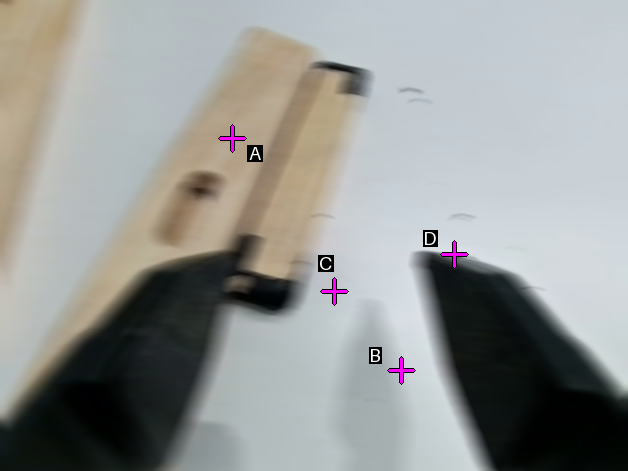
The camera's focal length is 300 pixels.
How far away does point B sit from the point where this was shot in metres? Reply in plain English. 0.107 m or so.
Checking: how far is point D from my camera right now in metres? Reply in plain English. Close to 0.127 m.
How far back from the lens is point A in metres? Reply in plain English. Estimated at 0.123 m.
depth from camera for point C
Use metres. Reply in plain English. The camera is 0.117 m from point C.
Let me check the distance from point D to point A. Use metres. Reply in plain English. Estimated: 0.106 m.
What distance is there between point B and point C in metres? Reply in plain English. 0.037 m or so.
